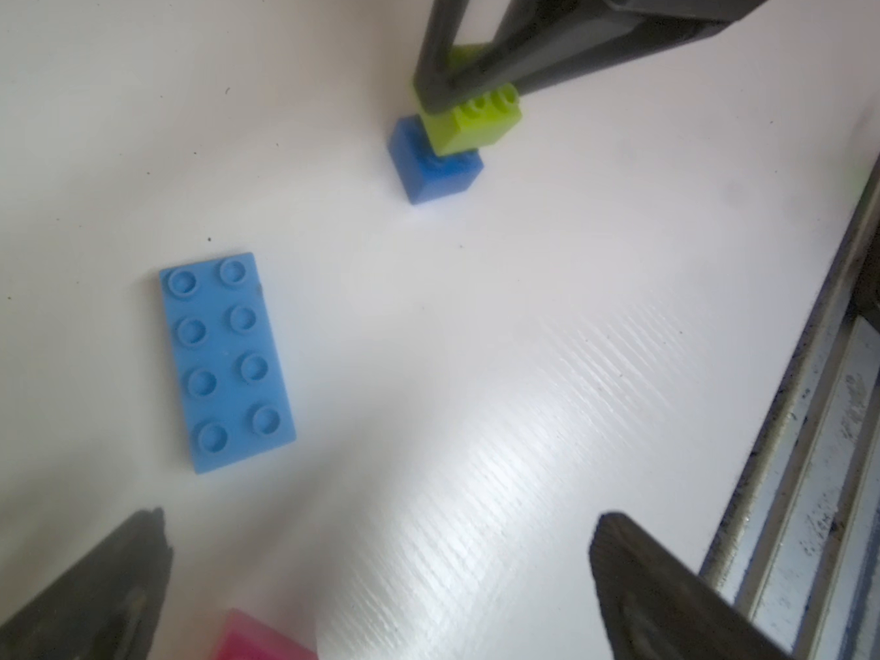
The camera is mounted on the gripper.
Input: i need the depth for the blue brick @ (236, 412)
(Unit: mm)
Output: 139 millimetres.
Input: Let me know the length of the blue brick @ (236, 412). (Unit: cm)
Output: 6.2 centimetres.
